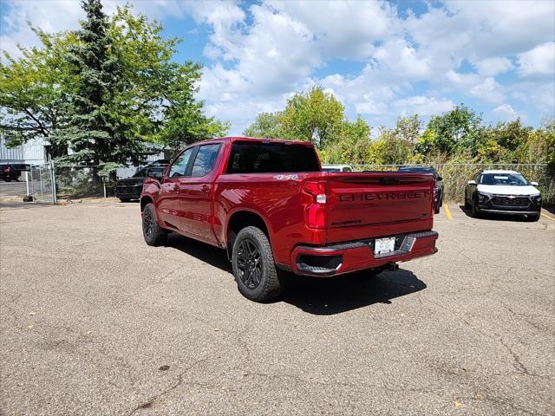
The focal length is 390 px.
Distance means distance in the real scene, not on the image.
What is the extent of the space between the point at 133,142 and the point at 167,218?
53.0ft

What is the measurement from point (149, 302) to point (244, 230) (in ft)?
4.57

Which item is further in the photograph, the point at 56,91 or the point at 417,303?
the point at 56,91

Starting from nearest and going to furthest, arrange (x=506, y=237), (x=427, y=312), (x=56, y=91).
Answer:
1. (x=427, y=312)
2. (x=506, y=237)
3. (x=56, y=91)

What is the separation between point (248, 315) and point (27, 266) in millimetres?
4285

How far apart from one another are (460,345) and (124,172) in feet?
84.5

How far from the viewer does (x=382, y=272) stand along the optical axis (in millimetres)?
5965

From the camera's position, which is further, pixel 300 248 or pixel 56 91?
pixel 56 91

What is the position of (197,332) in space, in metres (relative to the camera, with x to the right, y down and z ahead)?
(-0.77, 1.20, 3.76)

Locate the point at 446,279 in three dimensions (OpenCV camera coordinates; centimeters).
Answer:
(244, 103, 563)

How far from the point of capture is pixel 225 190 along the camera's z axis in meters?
5.04

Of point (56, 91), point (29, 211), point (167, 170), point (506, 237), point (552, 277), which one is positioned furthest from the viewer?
point (56, 91)

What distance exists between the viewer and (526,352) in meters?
3.40

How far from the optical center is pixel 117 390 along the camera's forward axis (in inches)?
109

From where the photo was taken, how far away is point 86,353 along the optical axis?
3322 millimetres

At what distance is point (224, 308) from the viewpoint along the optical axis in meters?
4.38

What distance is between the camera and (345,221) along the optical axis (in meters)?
3.93

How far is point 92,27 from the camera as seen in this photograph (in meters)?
19.6

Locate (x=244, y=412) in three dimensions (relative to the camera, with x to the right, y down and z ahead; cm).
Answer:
(-22, 133, 254)

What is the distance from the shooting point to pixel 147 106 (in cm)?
2277

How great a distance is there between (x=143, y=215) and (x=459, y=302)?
5.99 meters

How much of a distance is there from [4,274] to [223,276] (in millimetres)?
3280

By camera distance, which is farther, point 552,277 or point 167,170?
point 167,170
